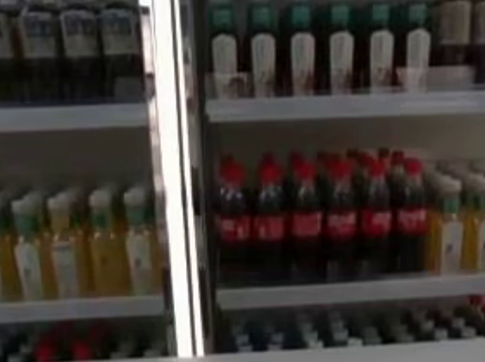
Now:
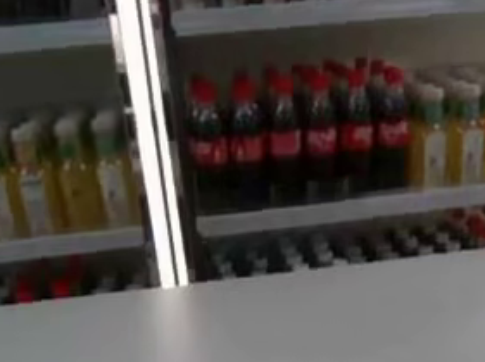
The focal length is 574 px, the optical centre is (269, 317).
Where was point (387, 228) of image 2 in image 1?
[404, 310]
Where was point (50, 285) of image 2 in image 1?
[72, 347]
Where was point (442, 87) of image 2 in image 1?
[460, 179]
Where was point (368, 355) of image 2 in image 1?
out of view
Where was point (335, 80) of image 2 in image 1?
[357, 168]
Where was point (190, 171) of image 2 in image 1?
[214, 246]
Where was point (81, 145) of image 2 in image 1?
[113, 216]
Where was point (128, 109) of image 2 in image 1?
[159, 185]
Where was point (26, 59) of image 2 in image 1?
[71, 135]
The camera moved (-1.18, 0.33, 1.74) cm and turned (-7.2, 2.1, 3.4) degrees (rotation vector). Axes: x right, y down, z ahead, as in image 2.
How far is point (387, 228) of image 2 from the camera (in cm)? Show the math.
Match in image 1: (404, 310)
Lens distortion: small
With the camera's turn undone = (404, 310) rotated by (7.2, -2.1, -3.4) degrees = (380, 230)
Shift in x = 380 − 387 = -7 px, too small to triangulate
Estimated depth ≈ 140.3 cm
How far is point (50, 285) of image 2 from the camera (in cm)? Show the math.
Match in image 1: (72, 347)
Lens distortion: small
With the camera's turn undone = (72, 347) rotated by (7.2, -2.1, -3.4) degrees = (48, 287)
Shift in x = 48 − 50 = -2 px, too small to triangulate
Estimated depth ≈ 119.0 cm
